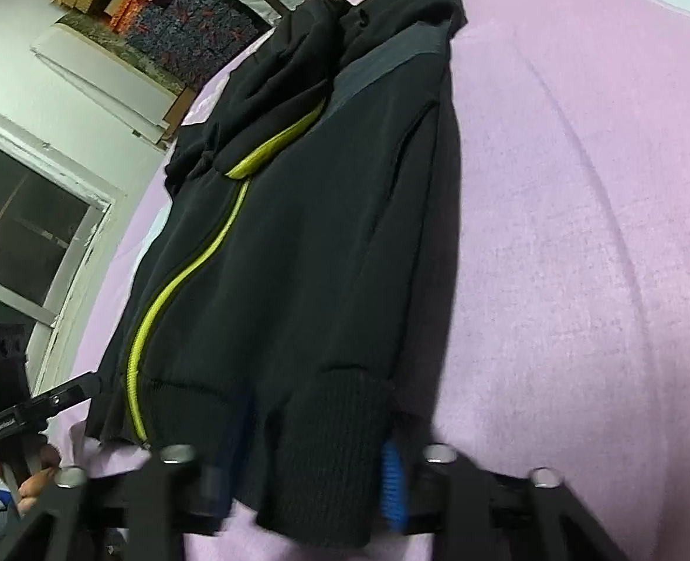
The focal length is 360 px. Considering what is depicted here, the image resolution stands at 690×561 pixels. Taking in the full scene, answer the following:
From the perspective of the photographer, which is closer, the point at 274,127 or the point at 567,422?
the point at 567,422

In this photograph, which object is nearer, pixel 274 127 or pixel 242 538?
pixel 242 538

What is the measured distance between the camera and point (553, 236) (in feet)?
0.359

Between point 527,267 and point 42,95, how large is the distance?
5.703ft

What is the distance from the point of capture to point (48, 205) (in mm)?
1093

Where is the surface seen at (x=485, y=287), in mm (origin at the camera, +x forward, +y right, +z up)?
(118, 48, -2)

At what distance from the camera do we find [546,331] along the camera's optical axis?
9.8 cm

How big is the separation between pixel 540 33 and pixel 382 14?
0.153 m

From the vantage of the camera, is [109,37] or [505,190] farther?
[109,37]

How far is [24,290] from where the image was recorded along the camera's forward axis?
38.58 inches

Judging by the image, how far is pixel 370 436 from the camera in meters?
0.088

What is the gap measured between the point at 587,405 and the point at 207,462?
10.1cm

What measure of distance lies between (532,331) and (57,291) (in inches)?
59.96

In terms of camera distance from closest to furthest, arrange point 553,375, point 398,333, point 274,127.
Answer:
1. point 553,375
2. point 398,333
3. point 274,127

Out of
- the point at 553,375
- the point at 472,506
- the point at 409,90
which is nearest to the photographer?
the point at 472,506

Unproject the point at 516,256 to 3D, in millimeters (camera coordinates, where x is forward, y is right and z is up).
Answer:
(116, 60, 9)

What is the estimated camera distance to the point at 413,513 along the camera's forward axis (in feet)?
0.209

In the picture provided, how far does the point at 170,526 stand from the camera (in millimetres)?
51

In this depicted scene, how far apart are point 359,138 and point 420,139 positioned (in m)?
0.048

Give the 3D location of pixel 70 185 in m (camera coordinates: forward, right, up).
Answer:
(1.158, -1.132, 0.423)

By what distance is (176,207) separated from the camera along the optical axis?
383 mm

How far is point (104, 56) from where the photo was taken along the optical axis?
3.766ft

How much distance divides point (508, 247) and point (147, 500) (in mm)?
130
